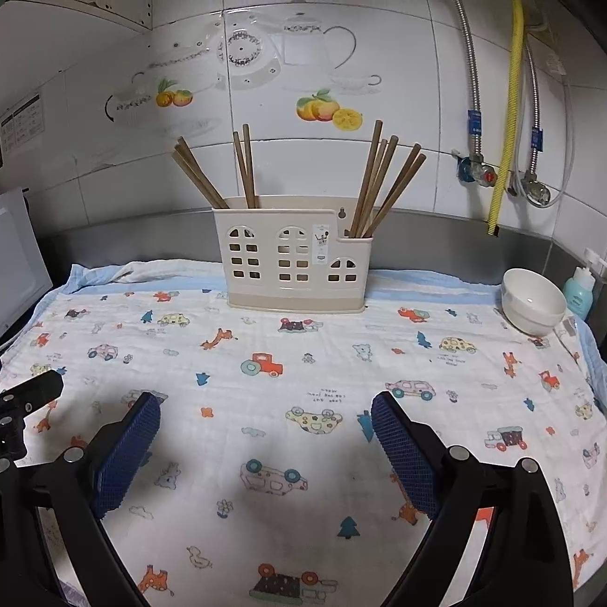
Depth comparison between the cream plastic utensil holder and the printed cloth near (x=265, y=491): which is farther?
cream plastic utensil holder
Give me the width of the cream plastic utensil holder, please. Measure in centimetres. Digits only.
18.8
